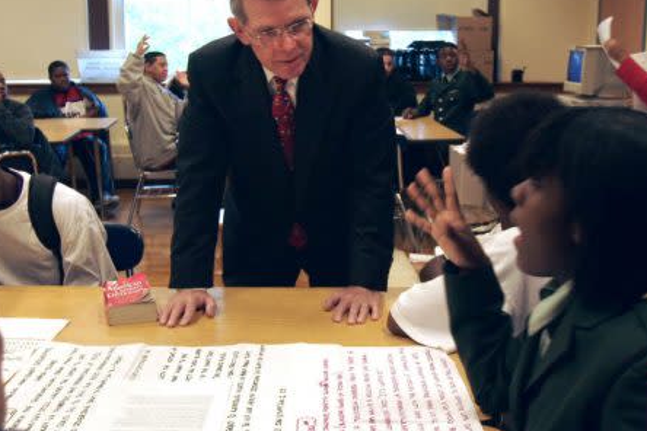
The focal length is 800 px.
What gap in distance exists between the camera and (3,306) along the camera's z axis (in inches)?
62.4

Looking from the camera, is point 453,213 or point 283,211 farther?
point 283,211

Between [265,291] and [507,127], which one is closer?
[507,127]

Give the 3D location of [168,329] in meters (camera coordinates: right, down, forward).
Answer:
(-0.28, 0.21, 1.45)

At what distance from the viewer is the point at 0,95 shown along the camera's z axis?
478 cm

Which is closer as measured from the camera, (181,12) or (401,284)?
(401,284)

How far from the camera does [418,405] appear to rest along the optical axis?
3.72 feet

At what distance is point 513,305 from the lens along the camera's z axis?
144 cm

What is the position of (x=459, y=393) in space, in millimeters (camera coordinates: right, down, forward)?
(197, 259, 1173)

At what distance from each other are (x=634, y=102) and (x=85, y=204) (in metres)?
4.46

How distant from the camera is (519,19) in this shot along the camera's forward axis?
761 cm

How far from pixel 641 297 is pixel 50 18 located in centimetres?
731

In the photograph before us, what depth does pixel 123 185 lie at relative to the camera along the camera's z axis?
740 centimetres

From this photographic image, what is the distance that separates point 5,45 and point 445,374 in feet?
23.2

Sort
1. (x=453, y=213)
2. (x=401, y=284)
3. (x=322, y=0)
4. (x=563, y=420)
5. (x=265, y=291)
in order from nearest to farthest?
(x=563, y=420)
(x=453, y=213)
(x=265, y=291)
(x=401, y=284)
(x=322, y=0)

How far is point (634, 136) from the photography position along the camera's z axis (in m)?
0.76

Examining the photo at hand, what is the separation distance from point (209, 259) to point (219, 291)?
0.24ft

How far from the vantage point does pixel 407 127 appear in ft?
18.6

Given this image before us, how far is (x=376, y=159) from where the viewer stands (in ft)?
5.70

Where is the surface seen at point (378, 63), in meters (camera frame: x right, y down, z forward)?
(0.12, -0.34, 1.76)

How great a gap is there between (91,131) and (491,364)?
549 centimetres

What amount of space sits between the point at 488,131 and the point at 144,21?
657 centimetres

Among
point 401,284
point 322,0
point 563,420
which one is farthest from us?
point 322,0
